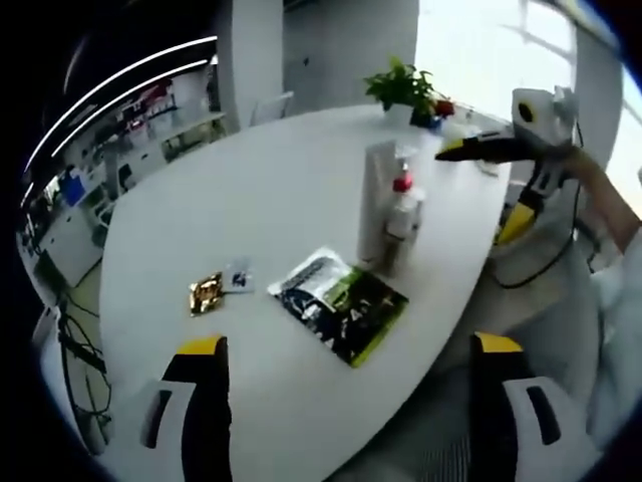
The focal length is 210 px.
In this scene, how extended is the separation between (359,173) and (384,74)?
68.6 centimetres

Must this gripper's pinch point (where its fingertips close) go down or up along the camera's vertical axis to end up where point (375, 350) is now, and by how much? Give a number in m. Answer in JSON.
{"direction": "down", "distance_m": 0.072}

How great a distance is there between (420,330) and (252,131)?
1107 millimetres

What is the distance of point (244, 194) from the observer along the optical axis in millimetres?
461

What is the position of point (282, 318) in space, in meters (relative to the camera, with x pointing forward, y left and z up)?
(0.256, 0.076, -0.092)

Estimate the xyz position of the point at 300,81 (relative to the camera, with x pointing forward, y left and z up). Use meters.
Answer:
(2.326, 0.584, 2.361)

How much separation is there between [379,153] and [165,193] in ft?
2.31

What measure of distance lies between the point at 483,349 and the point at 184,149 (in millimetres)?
4684

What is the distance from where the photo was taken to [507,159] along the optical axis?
19.3 cm

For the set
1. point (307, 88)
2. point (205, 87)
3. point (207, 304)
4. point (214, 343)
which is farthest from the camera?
point (205, 87)

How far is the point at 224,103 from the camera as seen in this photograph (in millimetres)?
1992

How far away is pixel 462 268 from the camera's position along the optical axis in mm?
312

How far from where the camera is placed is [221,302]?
0.27 meters

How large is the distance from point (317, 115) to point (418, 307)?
1.19 metres

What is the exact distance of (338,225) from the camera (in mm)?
379

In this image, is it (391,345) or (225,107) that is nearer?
(391,345)

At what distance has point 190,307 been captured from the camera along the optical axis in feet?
0.83

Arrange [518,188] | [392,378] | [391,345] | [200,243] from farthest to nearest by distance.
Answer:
[518,188]
[200,243]
[391,345]
[392,378]

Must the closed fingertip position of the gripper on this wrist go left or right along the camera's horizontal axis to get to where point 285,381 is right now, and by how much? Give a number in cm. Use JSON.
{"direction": "left", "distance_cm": 6.1}

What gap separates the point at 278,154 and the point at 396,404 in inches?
27.86

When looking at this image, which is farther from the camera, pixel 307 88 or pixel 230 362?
pixel 307 88

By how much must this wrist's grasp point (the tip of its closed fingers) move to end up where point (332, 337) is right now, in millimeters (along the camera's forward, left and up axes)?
(114, 8, -58)

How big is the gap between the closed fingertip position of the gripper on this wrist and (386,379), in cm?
13.7

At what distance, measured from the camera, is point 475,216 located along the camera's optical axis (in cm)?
41.1

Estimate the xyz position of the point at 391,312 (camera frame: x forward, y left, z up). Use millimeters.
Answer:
(261, -65, -85)

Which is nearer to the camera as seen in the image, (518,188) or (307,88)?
(518,188)

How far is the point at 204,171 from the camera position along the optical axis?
0.58 meters
